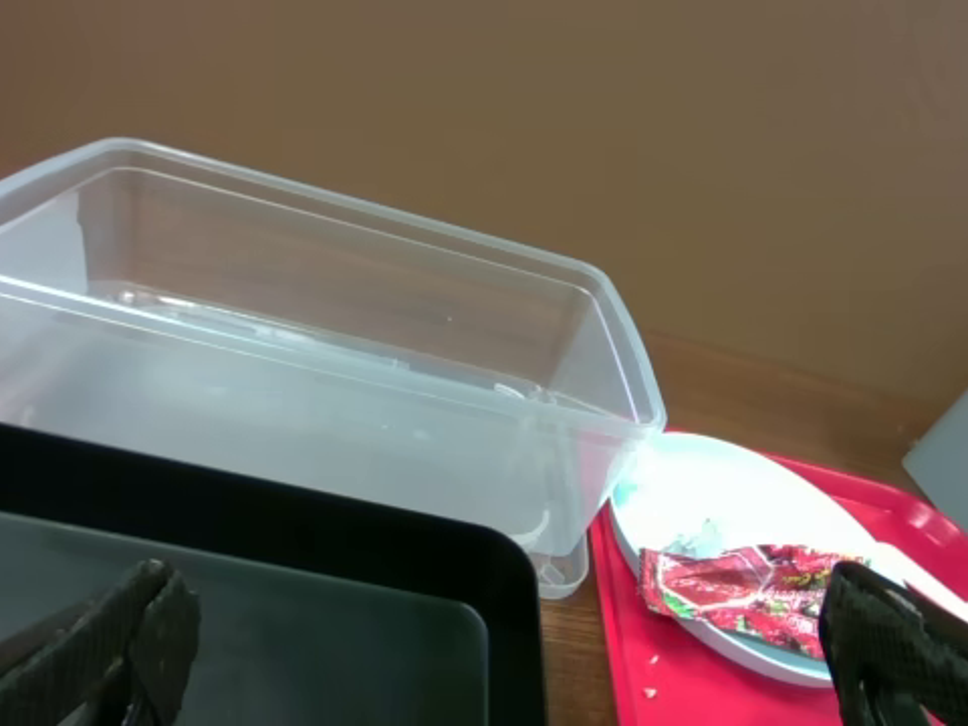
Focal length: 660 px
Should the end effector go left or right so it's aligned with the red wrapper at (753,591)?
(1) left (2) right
2
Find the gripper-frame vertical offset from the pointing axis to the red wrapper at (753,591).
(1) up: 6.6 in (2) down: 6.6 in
2
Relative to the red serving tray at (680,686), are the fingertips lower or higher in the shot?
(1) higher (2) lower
1
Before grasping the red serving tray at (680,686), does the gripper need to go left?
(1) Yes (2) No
2
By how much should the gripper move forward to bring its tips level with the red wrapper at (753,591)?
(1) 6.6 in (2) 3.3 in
1
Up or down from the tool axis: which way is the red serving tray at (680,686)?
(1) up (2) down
2
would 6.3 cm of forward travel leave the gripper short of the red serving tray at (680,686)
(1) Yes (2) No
1
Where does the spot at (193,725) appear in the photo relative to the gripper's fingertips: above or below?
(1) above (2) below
2
